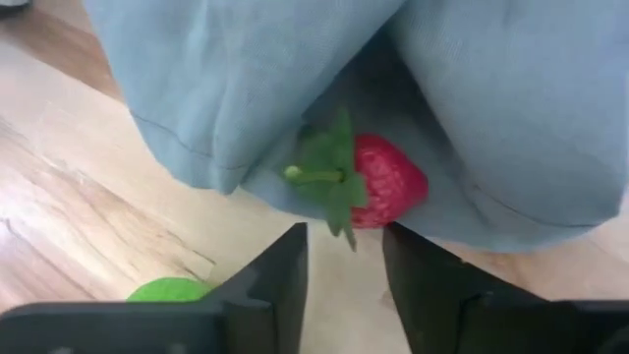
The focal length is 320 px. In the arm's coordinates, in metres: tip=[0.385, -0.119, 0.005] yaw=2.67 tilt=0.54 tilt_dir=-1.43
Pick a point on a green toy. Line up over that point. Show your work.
Green toy: at (173, 288)
Where the gripper would land: (346, 233)
Offset right in the picture: about -0.065 m
Offset up in the picture: about -0.022 m
Picture right, in the arm's axes = (cos(yaw), sin(yaw)) = (cos(2.67), sin(2.67)) = (-0.891, 0.454)
Picture up, in the arm's axes = (-sin(yaw), cos(yaw)) = (-0.454, -0.891)
Move = offset right * picture right + offset up * picture up = -0.065 * (-0.891, 0.454) + (-0.022) * (-0.454, -0.891) = (0.068, -0.010) m
Goal = tip + move = (0.385, -0.119) + (0.068, -0.010) = (0.453, -0.129) m
Distance to move = sqrt(0.068^2 + (-0.010)^2) = 0.069 m
Lined up to begin with (within 0.02 m)? 0.069 >= 0.02, so no
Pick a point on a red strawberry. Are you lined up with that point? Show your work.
Red strawberry: at (382, 182)
Where the gripper would land: (346, 233)
Offset right in the picture: about 0.014 m
Offset up in the picture: about 0.017 m
Picture right, in the arm's axes = (cos(yaw), sin(yaw)) = (cos(2.67), sin(2.67)) = (-0.891, 0.454)
Picture up, in the arm's axes = (-sin(yaw), cos(yaw)) = (-0.454, -0.891)
Move = offset right * picture right + offset up * picture up = 0.014 * (-0.891, 0.454) + 0.017 * (-0.454, -0.891) = (-0.020, -0.009) m
Goal = tip + move = (0.385, -0.119) + (-0.020, -0.009) = (0.365, -0.128) m
Distance to move = sqrt((-0.020)^2 + (-0.009)^2) = 0.022 m
Lined up (within 0.02 m)? 0.022 >= 0.02, so no
